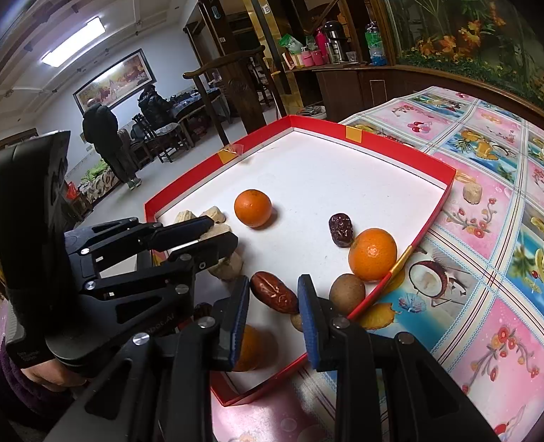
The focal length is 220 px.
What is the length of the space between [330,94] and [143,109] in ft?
9.31

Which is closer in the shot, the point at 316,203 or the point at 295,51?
the point at 316,203

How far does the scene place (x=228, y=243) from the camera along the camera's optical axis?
0.15 meters

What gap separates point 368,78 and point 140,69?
467.1cm

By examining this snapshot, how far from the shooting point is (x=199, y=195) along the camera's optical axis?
27.5 centimetres

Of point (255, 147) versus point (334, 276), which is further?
point (255, 147)

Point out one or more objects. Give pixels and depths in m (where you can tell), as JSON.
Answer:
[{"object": "glossy red-brown date", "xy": [273, 291], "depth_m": 0.112}, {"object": "beige chunk", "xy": [473, 192]}, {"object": "tray", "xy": [448, 178], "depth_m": 0.156}, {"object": "flowered tablecloth", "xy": [487, 242]}, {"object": "orange", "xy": [253, 343], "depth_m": 0.111}, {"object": "brown kiwi-like fruit", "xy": [346, 293], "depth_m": 0.118}]

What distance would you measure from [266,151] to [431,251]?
248mm

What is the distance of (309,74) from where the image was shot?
5.637 feet

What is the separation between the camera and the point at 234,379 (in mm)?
113

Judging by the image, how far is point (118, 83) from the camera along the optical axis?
3.07 m

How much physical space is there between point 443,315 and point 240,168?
280 millimetres

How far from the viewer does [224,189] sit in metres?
0.27

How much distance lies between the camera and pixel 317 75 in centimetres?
136.9

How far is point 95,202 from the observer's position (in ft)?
10.43

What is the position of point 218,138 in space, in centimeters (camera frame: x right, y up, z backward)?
(-82.2, 128.1, -313.0)

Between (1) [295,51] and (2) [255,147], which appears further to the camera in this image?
(1) [295,51]

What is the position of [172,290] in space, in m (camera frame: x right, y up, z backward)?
(-0.049, -0.034, -0.096)
